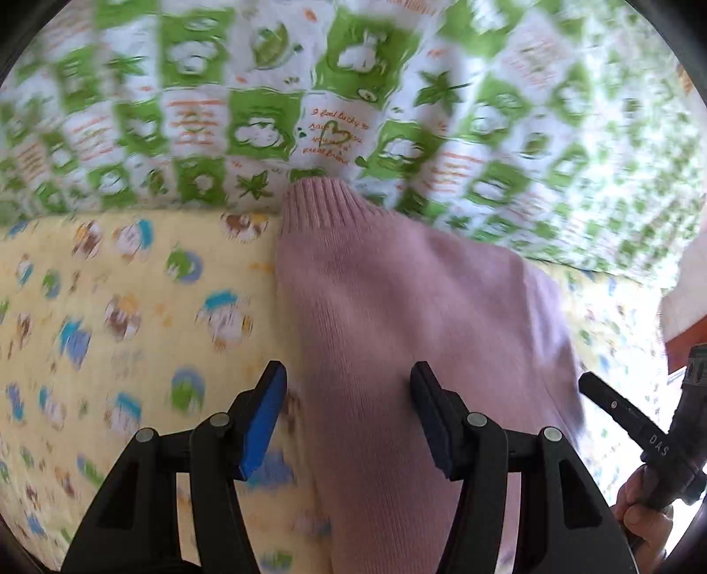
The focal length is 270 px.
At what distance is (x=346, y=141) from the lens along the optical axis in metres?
0.128

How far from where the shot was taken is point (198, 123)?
0.108 m

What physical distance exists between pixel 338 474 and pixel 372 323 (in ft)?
0.236

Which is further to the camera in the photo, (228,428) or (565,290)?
(565,290)

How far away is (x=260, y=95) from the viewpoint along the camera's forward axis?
0.099 metres

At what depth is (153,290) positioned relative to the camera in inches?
5.24

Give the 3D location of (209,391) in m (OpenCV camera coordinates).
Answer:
(-0.074, 0.050, 0.125)

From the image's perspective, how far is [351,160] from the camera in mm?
139

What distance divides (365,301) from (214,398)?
9.5 cm

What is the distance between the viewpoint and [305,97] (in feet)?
0.341

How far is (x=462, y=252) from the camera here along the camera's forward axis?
0.166m

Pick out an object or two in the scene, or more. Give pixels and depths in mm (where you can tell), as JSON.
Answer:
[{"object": "yellow sheet", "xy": [110, 309]}, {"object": "pink knit garment", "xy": [398, 318], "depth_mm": 134}, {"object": "green-and-white quilt", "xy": [354, 88], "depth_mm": 99}]

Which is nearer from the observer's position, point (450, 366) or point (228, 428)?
point (228, 428)

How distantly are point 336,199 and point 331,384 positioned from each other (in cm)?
10.2

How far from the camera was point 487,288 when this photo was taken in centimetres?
16.3

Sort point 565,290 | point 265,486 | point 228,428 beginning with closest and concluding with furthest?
point 228,428 < point 265,486 < point 565,290

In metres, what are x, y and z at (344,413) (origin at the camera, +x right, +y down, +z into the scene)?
(-0.001, 0.049, 0.107)

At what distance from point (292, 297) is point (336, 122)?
0.303ft
